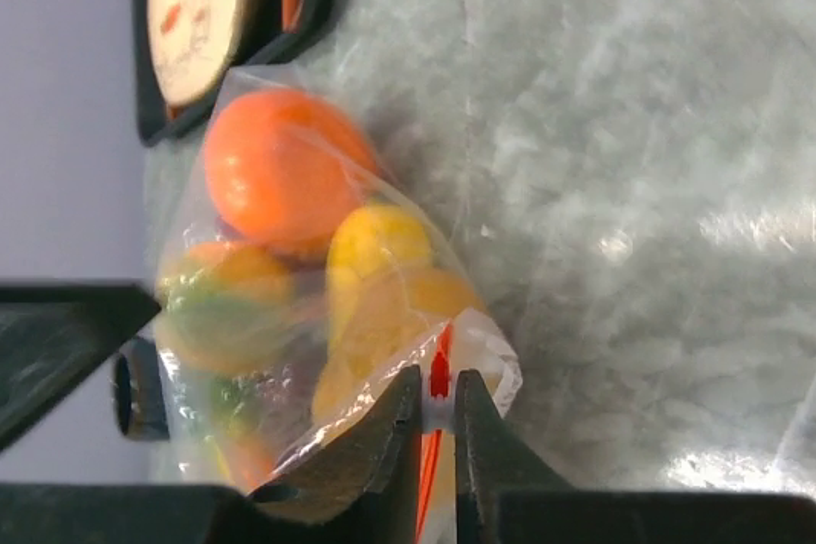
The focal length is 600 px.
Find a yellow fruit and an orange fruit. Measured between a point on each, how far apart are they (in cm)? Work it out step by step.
Yellow fruit: pixel (379, 239), depth: about 25.5 cm
Orange fruit: pixel (291, 165), depth: about 26.4 cm
Difference across the image: about 5.3 cm
Depth difference = 26.4 - 25.5 = 0.9 cm
Total distance = sqrt(difference across the image^2 + depth difference^2) = sqrt(5.3^2 + 0.9^2) = 5.4 cm
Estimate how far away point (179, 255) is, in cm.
27.1
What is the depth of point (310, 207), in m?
0.270
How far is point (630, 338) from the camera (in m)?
0.209
